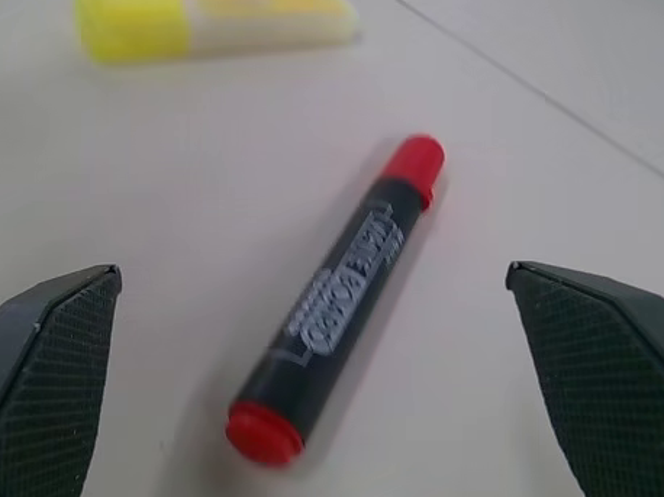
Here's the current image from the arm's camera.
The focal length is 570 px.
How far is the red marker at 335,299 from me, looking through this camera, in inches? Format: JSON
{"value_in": 5.6}
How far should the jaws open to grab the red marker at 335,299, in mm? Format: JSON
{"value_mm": 18}
